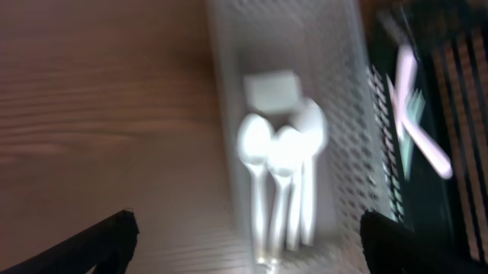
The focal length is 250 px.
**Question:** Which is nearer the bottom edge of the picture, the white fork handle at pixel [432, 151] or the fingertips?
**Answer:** The fingertips are nearer the bottom of the picture than the white fork handle at pixel [432, 151].

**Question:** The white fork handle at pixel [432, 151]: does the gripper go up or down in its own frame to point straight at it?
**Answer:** In the gripper frame, pointing straight at the white fork handle at pixel [432, 151] requires the gripper to move down.

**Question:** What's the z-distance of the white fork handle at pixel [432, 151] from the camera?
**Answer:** 288 mm, roughly.

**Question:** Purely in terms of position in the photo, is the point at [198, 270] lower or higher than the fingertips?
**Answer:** The point at [198, 270] is lower in the photo.

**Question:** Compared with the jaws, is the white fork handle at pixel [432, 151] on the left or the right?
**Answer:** For the white fork handle at pixel [432, 151], it's right.

